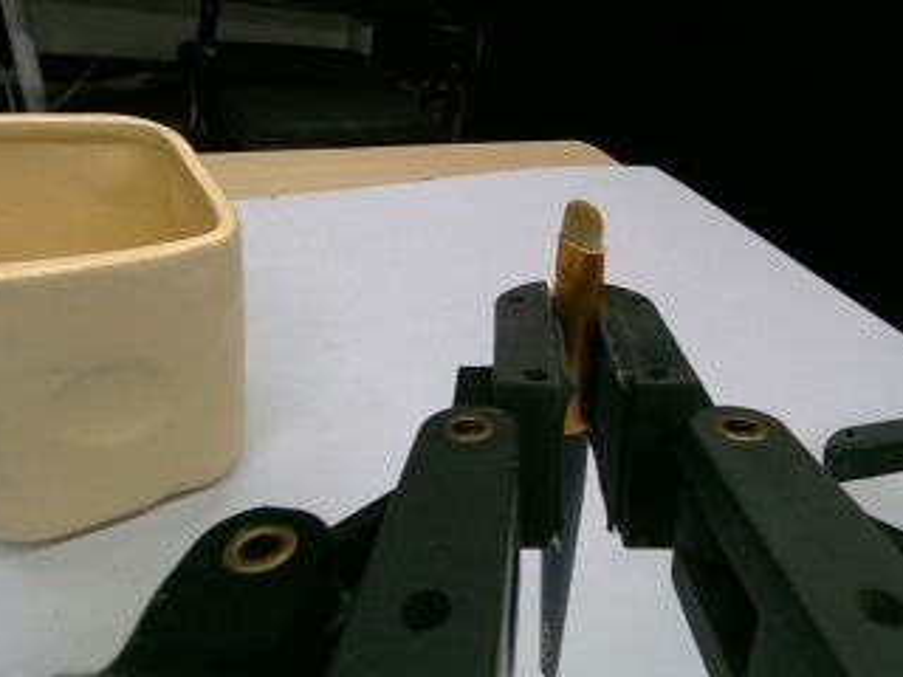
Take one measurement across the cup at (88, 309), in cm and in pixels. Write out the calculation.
Physical size ≈ 13.4 cm
Endpoints: (88, 114), (88, 526)
Size in pixels = 526 - 114 = 412 px
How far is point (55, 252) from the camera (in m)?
0.213
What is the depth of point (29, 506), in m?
0.182
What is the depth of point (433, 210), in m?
0.443
